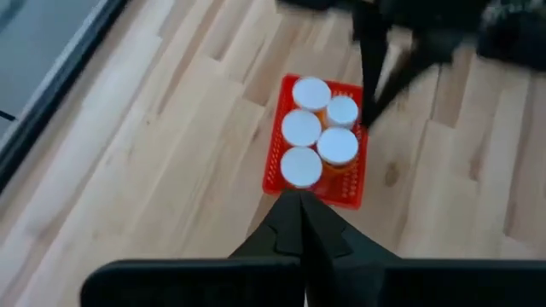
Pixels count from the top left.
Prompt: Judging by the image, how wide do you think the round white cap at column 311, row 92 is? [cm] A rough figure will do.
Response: Approx. 5 centimetres.

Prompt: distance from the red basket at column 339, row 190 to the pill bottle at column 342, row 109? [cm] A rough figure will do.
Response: Approx. 9 centimetres.

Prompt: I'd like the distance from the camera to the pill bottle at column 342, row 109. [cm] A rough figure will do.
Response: Approx. 32 centimetres.

